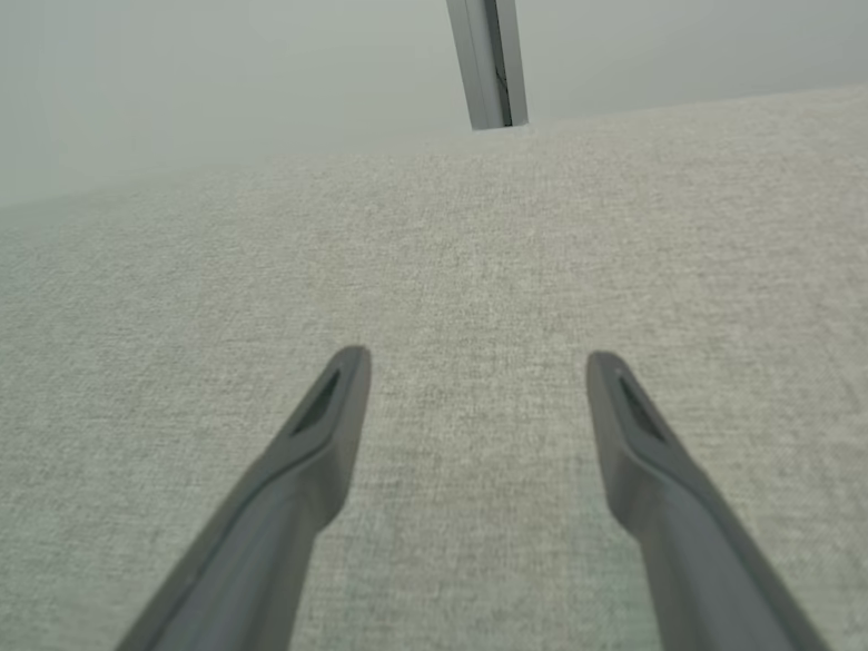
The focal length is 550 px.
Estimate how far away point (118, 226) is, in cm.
28.7
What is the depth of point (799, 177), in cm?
20.3
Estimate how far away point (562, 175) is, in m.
0.240
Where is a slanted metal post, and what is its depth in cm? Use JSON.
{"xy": [483, 28], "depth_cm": 54.8}
